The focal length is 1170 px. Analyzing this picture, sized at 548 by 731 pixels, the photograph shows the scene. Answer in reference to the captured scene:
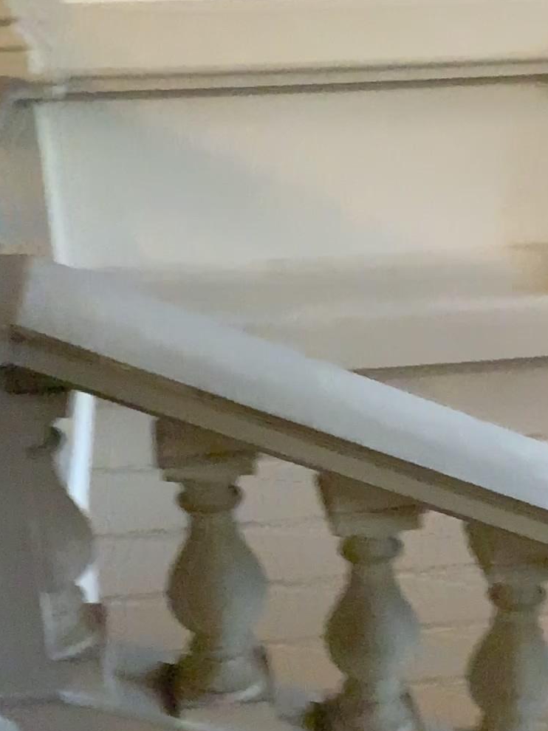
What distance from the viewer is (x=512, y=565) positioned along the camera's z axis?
7.08 feet

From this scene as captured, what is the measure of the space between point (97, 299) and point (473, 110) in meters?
2.98

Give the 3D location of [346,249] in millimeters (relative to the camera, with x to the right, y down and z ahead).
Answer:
(285, -451, 4641)

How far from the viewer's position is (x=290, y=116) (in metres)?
4.47

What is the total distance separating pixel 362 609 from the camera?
214 cm

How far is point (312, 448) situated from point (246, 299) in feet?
8.81

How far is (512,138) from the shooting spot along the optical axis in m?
4.58

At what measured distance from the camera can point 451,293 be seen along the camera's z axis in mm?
4650

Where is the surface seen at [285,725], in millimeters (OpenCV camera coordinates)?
(21, 688, 2197)

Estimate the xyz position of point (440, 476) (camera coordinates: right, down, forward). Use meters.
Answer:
(0.28, 0.19, 1.96)

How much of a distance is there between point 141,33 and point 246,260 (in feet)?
2.93

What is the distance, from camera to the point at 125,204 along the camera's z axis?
14.8ft

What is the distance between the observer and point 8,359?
1838 millimetres

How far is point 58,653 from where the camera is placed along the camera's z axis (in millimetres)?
2051

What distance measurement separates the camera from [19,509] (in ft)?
6.52
